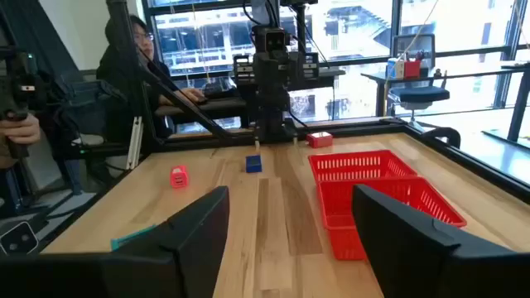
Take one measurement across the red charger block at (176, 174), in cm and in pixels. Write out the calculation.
Actual span ≈ 4.4 cm
Opposite edges: (175, 166), (180, 187)
Apparent span = √((180 - 175)² + (187 - 166)²) = 22 px
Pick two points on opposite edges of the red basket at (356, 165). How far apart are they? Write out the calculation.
Actual span ≈ 15.8 cm
Opposite edges: (312, 169), (404, 162)
Apparent span = √((404 - 312)² + (169 - 162)²) = 92 px
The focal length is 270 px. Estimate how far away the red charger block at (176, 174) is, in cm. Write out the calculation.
Distance from the camera = focal length × actual span / apparent span = 270 × 4.4 / 22 = 54.0 cm
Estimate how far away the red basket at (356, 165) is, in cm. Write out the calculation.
Distance from the camera = focal length × actual span / apparent span = 270 × 15.8 / 92 = 46.4 cm
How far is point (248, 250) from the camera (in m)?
0.360
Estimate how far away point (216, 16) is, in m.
3.311
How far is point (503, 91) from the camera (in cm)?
336.9
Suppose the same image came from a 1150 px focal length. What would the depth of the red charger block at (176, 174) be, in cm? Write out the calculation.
Distance from the camera = focal length × actual span / apparent span = 1150 × 4.4 / 22 = 230.0 cm
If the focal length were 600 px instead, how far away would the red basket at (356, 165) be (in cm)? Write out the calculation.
Distance from the camera = focal length × actual span / apparent span = 600 × 15.8 / 92 = 103.0 cm
